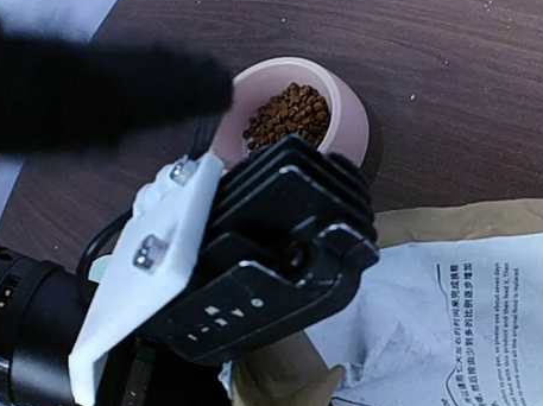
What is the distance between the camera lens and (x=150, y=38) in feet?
1.859

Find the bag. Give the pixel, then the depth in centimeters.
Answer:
(277, 405), 8.2 centimeters

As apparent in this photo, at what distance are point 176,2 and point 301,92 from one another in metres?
0.336

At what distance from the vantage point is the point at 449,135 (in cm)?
33.6

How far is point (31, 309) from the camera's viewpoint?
0.112 meters

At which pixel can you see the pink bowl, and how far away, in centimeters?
[351, 120], 34.4 centimeters

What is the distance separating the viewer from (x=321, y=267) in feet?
0.211

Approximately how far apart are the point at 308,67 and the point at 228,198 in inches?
12.39

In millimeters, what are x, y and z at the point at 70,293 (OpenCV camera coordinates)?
(-68, 31, 123)

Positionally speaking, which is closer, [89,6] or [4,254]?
[4,254]

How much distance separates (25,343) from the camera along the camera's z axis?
10.7 cm

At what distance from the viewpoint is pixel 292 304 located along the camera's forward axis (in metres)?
0.068

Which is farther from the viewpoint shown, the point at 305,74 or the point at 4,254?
the point at 305,74

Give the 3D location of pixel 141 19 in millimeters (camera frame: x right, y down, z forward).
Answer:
(-218, -300, 596)

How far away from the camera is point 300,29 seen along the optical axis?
44.7cm

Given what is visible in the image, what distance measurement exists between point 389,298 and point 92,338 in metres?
0.096

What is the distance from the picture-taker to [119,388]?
10.5 cm

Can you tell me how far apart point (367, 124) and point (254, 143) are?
115 millimetres

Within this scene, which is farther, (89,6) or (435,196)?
(89,6)
